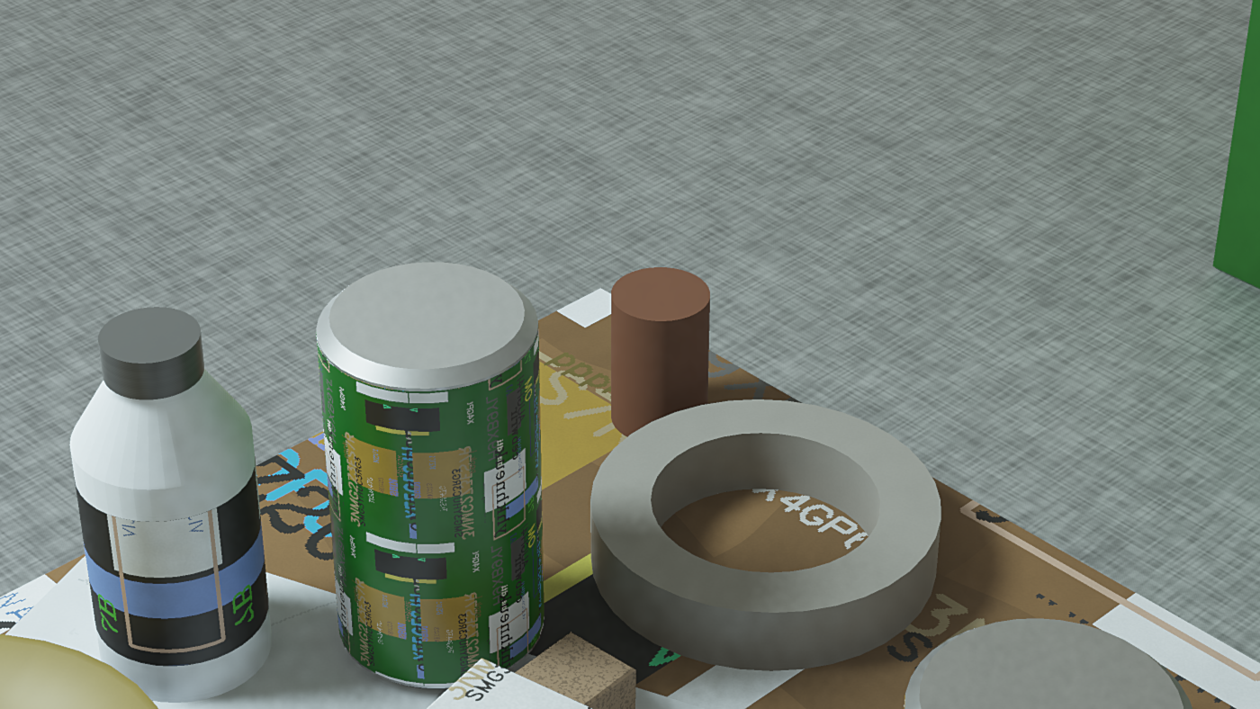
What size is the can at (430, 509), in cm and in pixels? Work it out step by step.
Physical size ≈ 13.3 cm
Edges: (426, 262), (434, 688)
Size in pixels = sqrt((434 - 426)^2 + (688 - 262)^2) = 426 px
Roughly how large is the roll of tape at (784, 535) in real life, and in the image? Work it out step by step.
Physical size ≈ 11.3 cm
Edges: (590, 535), (939, 535)
Size in pixels = 939 - 590 = 349 px
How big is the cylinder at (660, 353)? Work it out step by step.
Physical size ≈ 5.3 cm
Edges: (660, 267), (660, 417)
Size in pixels = 417 - 267 = 150 px
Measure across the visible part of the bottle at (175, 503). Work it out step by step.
Physical size ≈ 5.3 cm
Edges: (80, 515), (257, 493)
Size in pixels = sqrt((257 - 80)^2 + (515 - 493)^2) = 178 px
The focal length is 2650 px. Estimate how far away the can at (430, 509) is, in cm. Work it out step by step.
Depth = focal length * physical size / size in pixels = 2650 * 13.3 / 426 = 82.7 cm
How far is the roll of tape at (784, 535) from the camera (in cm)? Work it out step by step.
Depth = focal length * physical size / size in pixels = 2650 * 11.3 / 349 = 85.8 cm
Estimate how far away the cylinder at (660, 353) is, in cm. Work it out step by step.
Depth = focal length * physical size / size in pixels = 2650 * 5.3 / 150 = 93.6 cm
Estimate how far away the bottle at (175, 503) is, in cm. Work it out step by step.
Depth = focal length * physical size / size in pixels = 2650 * 5.3 / 178 = 78.9 cm
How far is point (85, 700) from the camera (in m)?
0.81
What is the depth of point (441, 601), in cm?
80.8
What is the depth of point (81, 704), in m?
0.81
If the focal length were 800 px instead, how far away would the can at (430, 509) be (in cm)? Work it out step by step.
Depth = focal length * physical size / size in pixels = 800 * 13.3 / 426 = 25.0 cm
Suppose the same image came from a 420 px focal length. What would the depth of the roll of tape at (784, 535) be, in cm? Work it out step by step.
Depth = focal length * physical size / size in pixels = 420 * 11.3 / 349 = 13.6 cm
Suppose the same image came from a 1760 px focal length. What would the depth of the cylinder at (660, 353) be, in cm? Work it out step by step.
Depth = focal length * physical size / size in pixels = 1760 * 5.3 / 150 = 62.2 cm
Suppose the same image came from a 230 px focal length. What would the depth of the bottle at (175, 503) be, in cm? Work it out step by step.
Depth = focal length * physical size / size in pixels = 230 * 5.3 / 178 = 6.8 cm
